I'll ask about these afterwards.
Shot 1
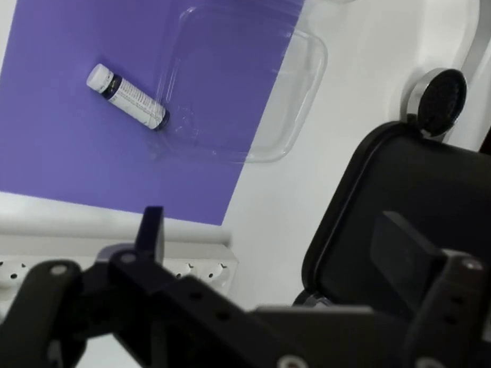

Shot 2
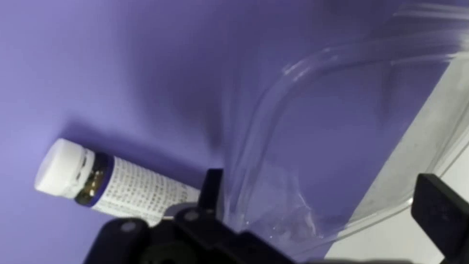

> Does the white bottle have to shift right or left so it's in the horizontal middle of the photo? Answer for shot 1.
right
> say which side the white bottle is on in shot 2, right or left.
left
